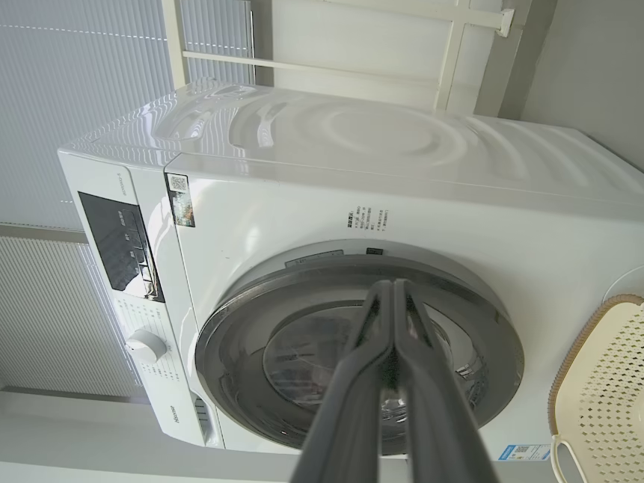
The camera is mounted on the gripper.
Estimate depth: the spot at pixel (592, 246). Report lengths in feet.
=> Approximately 1.4 ft.
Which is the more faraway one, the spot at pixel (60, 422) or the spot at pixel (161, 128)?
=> The spot at pixel (60, 422) is the more distant one.
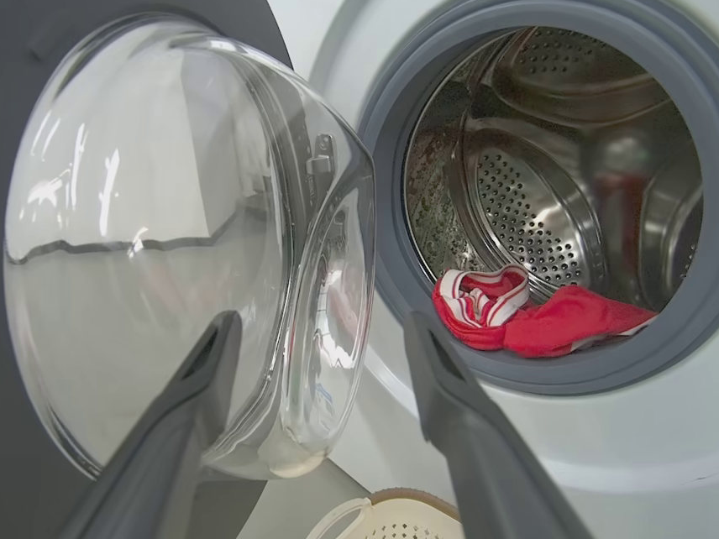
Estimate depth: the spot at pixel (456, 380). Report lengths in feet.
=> Approximately 0.3 ft.
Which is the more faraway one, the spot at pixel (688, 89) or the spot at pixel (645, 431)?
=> The spot at pixel (645, 431) is the more distant one.
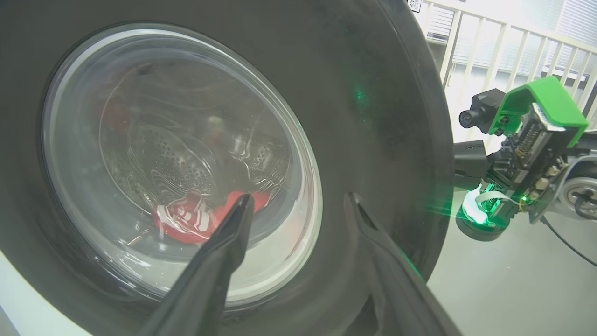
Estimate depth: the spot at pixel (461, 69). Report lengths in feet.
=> Approximately 4.7 ft.
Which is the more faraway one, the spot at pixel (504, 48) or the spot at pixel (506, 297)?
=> The spot at pixel (504, 48) is the more distant one.
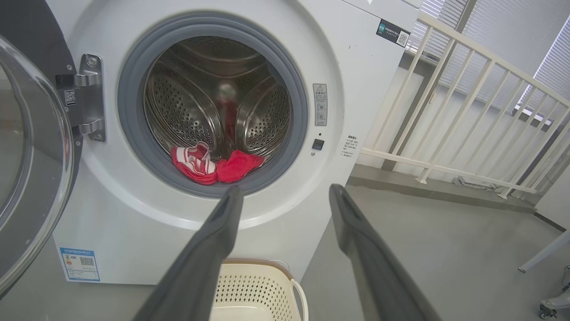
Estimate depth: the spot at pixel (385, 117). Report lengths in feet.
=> Approximately 5.2 ft.
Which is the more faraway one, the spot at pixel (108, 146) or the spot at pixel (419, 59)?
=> The spot at pixel (419, 59) is the more distant one.
